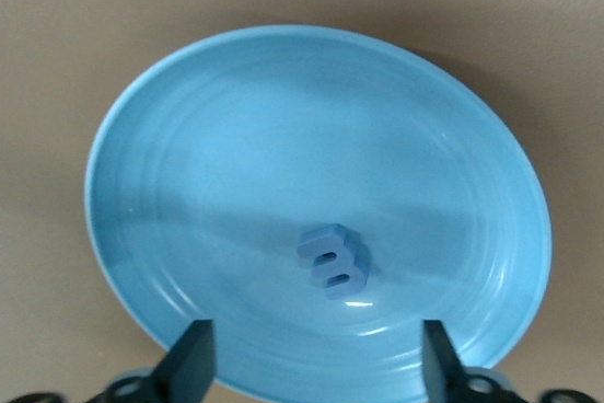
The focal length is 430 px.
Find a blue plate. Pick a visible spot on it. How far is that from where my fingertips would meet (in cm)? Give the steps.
Where the fingertips would meet: pixel (318, 334), depth ≈ 16.4 cm
Blue plate: pixel (199, 138), depth ≈ 18.1 cm
Ahead = object depth - fingertip depth = 18.1 - 16.4 = 1.7 cm
Right of the fingertips ≈ -5.2 cm
Down from the fingertips ≈ -7.8 cm
Total distance = √(ahead² + right² + down²) = √(1.7² + (-5.2)² + (-7.8)²) = 9.5 cm
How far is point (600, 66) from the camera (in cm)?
15.6
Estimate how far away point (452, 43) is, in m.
0.159
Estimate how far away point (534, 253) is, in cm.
16.9
